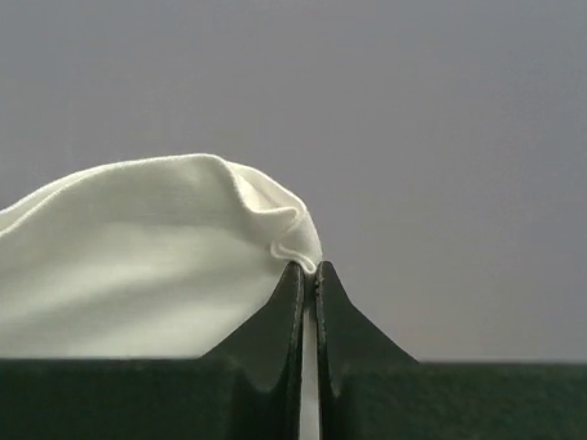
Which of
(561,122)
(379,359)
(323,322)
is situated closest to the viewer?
(379,359)

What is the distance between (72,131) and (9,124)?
0.108 m

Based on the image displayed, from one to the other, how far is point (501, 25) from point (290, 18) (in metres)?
0.213

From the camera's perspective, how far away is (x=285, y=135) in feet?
1.974

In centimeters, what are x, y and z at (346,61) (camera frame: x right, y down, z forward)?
(5.7, -17.0, 53.4)

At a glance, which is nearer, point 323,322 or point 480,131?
point 323,322

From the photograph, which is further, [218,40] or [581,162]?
[218,40]

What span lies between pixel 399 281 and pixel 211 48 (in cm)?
36.6

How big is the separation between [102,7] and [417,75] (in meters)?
0.377

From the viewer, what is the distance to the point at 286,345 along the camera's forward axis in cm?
8.6

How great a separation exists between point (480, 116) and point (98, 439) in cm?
53.9

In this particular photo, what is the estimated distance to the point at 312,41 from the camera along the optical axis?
53.6 cm

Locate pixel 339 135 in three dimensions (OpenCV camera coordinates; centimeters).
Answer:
(5.3, -9.7, 57.9)

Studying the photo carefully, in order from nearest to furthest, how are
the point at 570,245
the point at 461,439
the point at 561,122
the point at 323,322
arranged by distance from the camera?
the point at 461,439 → the point at 323,322 → the point at 561,122 → the point at 570,245

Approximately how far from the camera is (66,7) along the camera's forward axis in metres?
0.611

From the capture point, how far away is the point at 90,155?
0.715 m

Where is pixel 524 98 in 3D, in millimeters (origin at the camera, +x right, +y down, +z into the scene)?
(232, -122, 492)

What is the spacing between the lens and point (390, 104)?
1.774ft

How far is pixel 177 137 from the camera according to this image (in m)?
0.653

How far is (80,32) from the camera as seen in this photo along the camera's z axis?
2.044 feet

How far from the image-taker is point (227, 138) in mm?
630

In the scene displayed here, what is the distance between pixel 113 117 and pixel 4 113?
18.4cm

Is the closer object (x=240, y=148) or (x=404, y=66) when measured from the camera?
(x=404, y=66)
